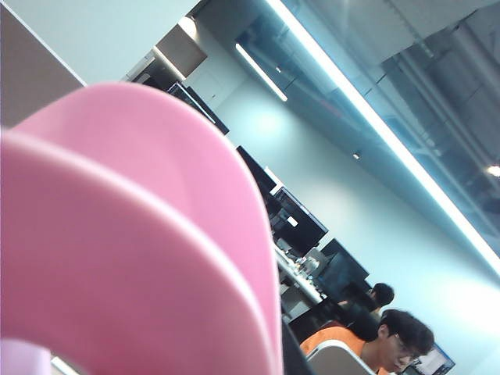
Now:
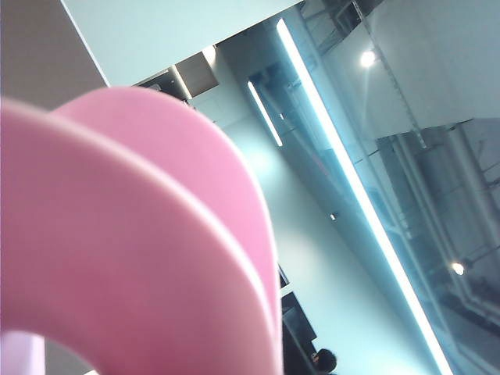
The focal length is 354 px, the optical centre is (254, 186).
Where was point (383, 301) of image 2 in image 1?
[427, 224]
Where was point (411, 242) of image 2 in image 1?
[441, 159]
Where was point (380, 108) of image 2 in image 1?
[377, 30]
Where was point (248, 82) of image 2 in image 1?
[236, 45]
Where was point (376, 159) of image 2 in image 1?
[385, 85]
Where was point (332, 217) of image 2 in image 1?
[355, 156]
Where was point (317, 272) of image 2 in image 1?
[354, 213]
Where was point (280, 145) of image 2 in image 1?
[285, 100]
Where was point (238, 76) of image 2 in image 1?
[225, 42]
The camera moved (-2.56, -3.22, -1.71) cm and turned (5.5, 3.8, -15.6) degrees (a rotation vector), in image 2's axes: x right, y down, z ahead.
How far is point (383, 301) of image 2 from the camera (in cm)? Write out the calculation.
Match in image 1: (427, 224)
Lens distortion: small
Without the rotation = (427, 224) rotated by (-5.5, -3.8, 15.6) degrees = (381, 299)
Shift in x = 381 − 383 = -2 px, too small to triangulate
Depth by eye ≈ 468.8 cm
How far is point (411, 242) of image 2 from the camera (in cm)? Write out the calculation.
Match in image 1: (441, 159)
Lens distortion: small
Without the rotation = (441, 159) rotated by (-5.5, -3.8, 15.6) degrees = (409, 240)
Shift in x = 409 − 411 = -2 px, too small to triangulate
Depth by eye ≈ 419.3 cm
